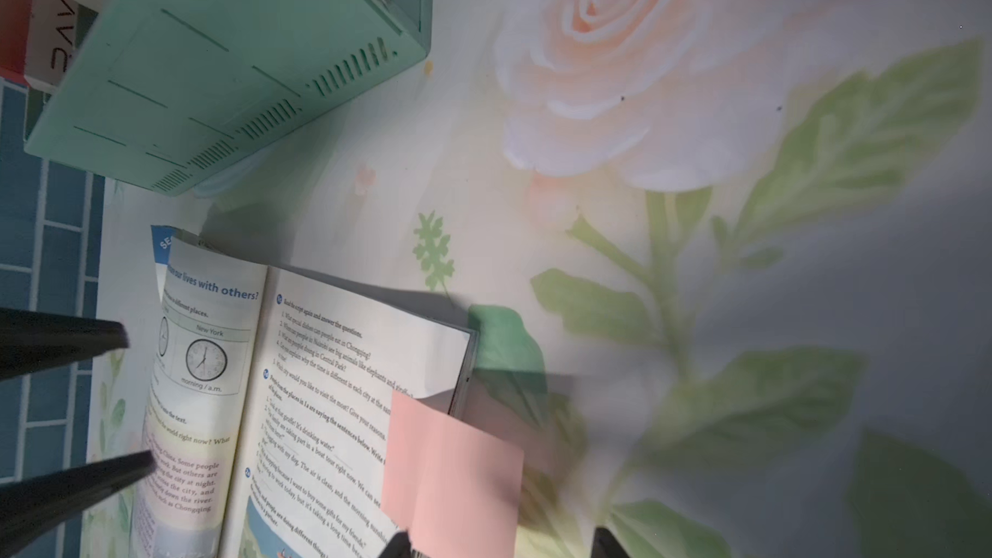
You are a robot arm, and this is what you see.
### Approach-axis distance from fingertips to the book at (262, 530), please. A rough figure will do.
Around 3 inches to go.

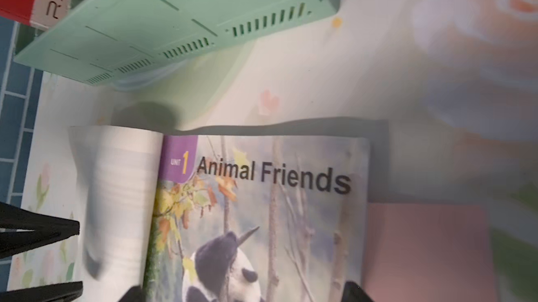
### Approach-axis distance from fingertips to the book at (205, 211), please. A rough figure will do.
Around 3 inches to go.

